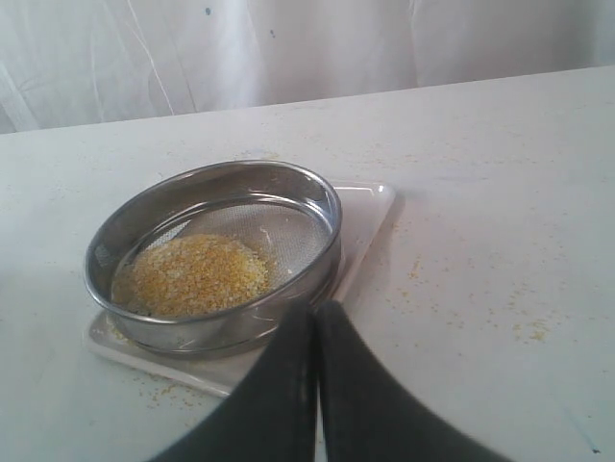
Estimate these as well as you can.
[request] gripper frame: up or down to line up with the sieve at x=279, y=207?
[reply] To aim directly at the sieve at x=279, y=207, the end effector must shift, in its own frame, down.
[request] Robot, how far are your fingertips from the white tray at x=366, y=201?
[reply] Distance is 0.352 m.
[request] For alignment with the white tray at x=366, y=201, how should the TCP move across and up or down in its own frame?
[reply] Shift 0.061 m to the right and 0.080 m down.
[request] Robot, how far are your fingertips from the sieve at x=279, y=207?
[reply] Distance is 0.352 m.
